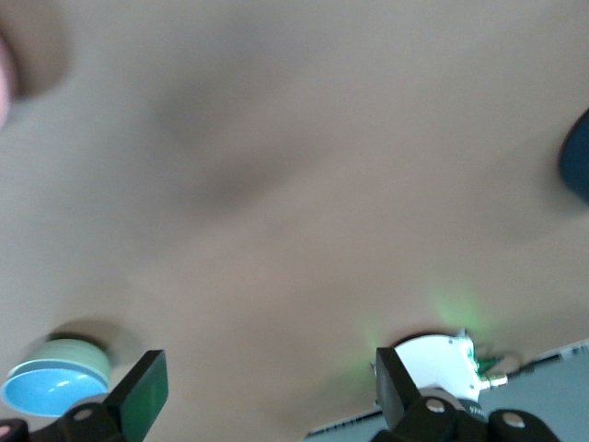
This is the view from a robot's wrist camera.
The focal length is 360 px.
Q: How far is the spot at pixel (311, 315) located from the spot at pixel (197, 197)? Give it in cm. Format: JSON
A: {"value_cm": 27.6}
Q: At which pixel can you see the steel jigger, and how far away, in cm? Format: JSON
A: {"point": null, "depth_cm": null}
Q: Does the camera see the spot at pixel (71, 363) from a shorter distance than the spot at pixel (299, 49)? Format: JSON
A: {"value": false}
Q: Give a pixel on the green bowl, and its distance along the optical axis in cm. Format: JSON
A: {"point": [63, 352], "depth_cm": 51.7}
